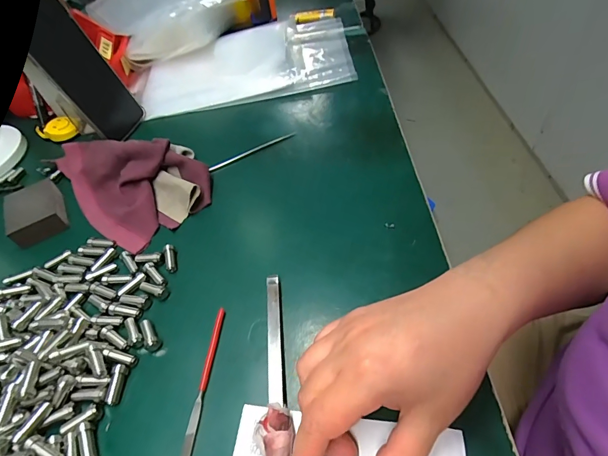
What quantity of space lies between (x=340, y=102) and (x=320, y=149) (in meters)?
0.09

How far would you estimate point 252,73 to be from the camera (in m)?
0.51

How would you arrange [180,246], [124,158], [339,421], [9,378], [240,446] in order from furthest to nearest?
[124,158] → [180,246] → [9,378] → [240,446] → [339,421]

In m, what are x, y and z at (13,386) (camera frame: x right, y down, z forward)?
(-0.203, 0.111, 0.257)

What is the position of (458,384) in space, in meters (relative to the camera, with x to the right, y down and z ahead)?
(0.080, 0.081, 0.191)

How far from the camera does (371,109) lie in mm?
453

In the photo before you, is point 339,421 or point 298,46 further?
point 298,46

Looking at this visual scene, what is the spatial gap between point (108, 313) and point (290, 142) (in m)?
0.25

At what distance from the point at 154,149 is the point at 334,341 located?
0.29m

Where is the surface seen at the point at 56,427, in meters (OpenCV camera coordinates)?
(-0.173, 0.140, 0.257)

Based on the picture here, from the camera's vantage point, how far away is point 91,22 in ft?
1.80

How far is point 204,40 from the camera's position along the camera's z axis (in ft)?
1.75

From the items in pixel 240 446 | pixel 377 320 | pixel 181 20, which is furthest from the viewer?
pixel 181 20

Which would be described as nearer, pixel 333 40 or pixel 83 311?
pixel 83 311

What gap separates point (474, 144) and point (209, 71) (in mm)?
1416

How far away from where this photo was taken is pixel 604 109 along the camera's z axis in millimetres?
1292

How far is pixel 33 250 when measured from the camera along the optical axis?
37.9 cm

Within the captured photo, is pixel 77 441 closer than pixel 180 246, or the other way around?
pixel 77 441

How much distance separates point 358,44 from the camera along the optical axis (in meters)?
0.54

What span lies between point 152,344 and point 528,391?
0.38 m

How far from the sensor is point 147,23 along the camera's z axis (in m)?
0.51

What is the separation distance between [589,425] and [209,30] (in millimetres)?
592

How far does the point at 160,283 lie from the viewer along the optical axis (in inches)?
12.66
